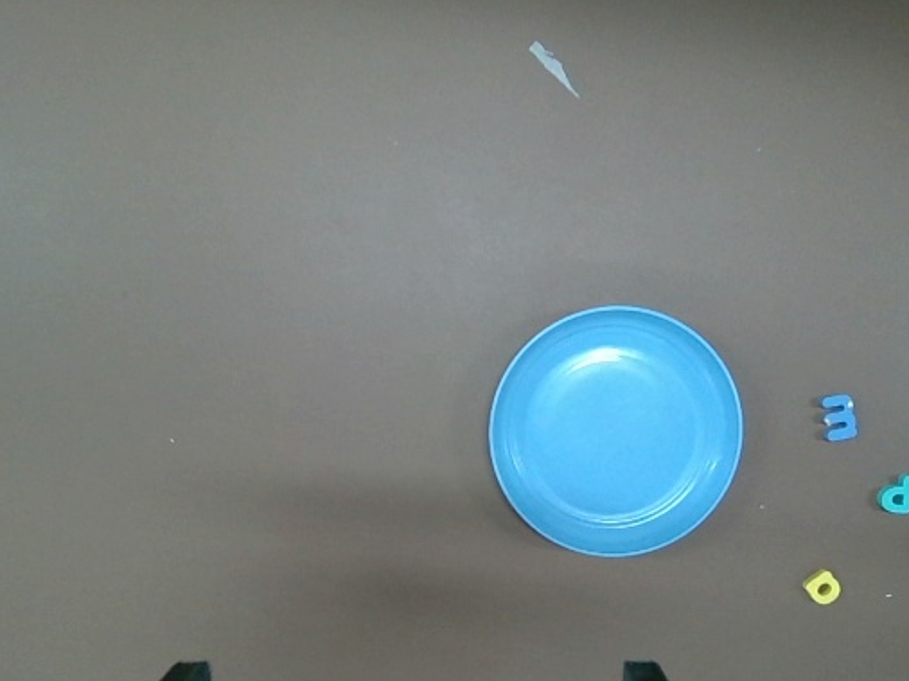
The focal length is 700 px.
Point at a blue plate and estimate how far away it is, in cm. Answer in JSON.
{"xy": [615, 415], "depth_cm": 55.9}
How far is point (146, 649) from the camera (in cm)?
59.1
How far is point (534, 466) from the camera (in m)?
0.559
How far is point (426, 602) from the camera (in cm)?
58.3
